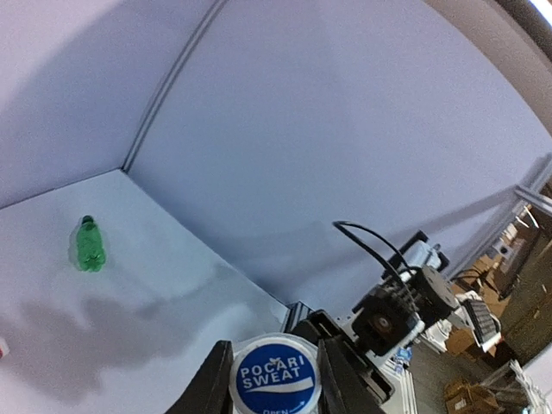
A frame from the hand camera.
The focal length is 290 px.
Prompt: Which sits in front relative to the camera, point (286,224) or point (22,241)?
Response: point (22,241)

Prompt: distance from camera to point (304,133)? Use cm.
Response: 76.9

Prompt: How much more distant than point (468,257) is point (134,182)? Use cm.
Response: 19.5

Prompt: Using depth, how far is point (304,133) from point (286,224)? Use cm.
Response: 26.7

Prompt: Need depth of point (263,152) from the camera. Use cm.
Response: 80.8

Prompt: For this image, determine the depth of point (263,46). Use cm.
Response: 72.5

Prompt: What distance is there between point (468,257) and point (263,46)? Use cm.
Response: 85.1

